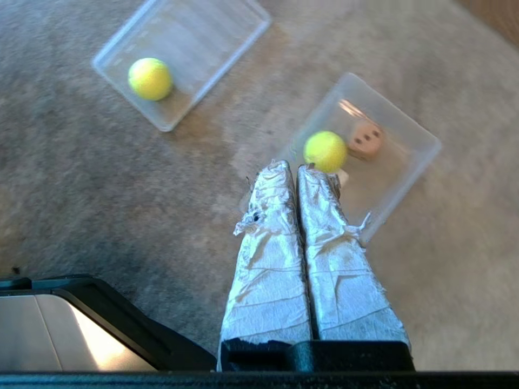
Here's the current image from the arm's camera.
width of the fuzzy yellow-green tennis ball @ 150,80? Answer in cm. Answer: 6.6
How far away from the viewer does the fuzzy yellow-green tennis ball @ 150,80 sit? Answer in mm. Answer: 535
